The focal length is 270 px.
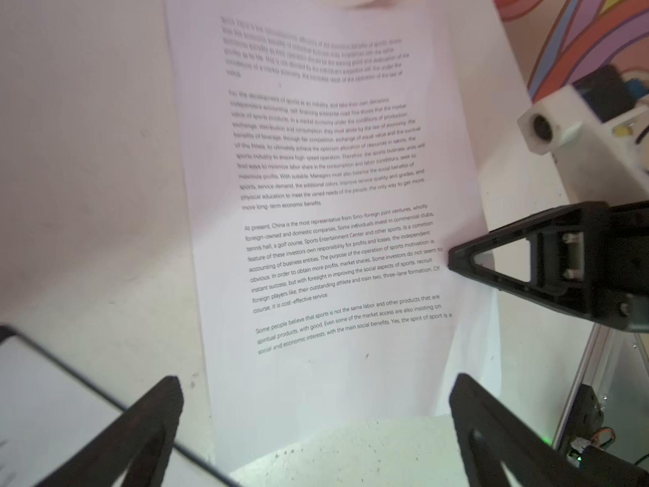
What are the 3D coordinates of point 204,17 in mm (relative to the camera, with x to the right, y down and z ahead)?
(-75, -132, 164)

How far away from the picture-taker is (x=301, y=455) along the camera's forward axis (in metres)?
0.189

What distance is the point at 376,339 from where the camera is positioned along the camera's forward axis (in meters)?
0.226

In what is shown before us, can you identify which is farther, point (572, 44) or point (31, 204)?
point (572, 44)

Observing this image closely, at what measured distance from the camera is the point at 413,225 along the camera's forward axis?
251 millimetres

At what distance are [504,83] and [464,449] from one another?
38.6 cm

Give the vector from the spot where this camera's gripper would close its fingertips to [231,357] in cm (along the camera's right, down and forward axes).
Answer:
(-5.2, 1.7, 7.2)

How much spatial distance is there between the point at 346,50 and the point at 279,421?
26.3 cm

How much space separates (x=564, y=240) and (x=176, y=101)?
25.4 centimetres

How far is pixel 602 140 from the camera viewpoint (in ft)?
0.565

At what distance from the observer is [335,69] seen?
21.3 centimetres

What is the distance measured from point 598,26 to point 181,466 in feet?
1.888

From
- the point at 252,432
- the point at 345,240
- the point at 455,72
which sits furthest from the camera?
the point at 455,72

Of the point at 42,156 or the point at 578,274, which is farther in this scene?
the point at 578,274

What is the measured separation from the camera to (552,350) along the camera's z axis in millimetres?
375

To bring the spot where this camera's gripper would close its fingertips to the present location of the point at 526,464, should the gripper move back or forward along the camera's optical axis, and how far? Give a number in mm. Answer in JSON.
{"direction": "back", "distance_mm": 29}

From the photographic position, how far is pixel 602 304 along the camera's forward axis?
0.167 metres

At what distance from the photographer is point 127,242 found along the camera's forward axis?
0.141 m

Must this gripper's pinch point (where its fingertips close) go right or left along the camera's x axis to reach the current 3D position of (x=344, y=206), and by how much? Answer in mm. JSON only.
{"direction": "right", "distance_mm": 21}

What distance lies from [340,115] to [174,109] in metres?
0.119

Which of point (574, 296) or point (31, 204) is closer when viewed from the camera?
point (31, 204)

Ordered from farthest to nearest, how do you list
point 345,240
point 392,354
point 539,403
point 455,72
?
point 539,403 > point 455,72 > point 392,354 > point 345,240

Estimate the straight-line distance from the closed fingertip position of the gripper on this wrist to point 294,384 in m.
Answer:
0.103

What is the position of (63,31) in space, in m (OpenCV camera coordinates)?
(-0.133, -0.100, 0.130)

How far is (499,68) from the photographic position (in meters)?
0.333

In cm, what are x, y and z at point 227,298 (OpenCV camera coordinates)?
(-6.1, 3.2, 16.7)

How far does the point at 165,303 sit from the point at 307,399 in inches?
4.49
